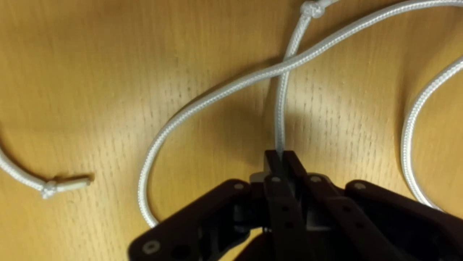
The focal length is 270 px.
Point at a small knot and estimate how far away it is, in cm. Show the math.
Pixel: (49, 190)
Endpoints: (42, 196), (56, 182)
Size in the image = √((56 - 42)² + (196 - 182)²) = 20 px
Real size ≈ 1.3 cm
Depth = focal length × real size / size in the image = 270 × 1.3 / 20 = 17.6 cm
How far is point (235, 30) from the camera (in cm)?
15.9
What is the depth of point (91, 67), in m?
0.162
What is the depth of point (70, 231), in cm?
19.8
